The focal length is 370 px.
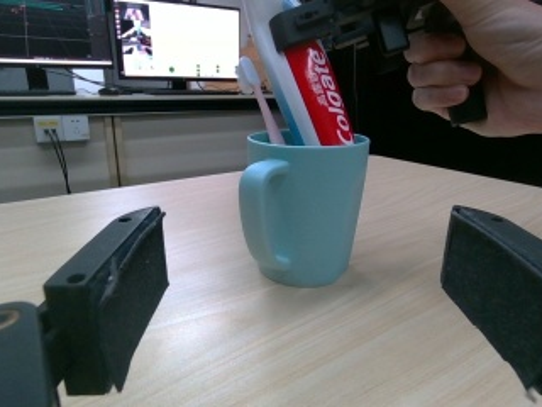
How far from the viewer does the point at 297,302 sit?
24.2 centimetres

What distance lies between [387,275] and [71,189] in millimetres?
1356

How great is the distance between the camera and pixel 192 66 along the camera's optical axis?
1753 millimetres

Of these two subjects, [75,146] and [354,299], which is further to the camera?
[75,146]

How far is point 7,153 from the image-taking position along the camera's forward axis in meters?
1.20

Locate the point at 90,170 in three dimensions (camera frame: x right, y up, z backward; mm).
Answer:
(-679, 124, -1372)

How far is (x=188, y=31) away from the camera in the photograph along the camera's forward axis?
5.556 feet

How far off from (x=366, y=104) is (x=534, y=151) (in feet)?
2.30

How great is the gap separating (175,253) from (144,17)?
161.6 centimetres

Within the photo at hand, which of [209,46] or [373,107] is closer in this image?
[373,107]

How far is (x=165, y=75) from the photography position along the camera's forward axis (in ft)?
5.61

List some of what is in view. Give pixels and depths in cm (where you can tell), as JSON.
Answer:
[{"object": "teal mug", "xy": [302, 207], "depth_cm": 23.5}, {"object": "toothpaste tube", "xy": [319, 94], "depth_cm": 24.7}, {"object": "toothbrush", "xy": [261, 97]}]

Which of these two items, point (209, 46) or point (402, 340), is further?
point (209, 46)

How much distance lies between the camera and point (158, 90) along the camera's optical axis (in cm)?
156.0

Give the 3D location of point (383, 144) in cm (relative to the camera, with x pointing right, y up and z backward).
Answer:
(48.9, 25.5, -160.4)

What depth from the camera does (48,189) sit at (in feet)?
4.24

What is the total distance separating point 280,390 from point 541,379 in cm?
12.7

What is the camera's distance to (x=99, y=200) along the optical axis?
1.466 feet
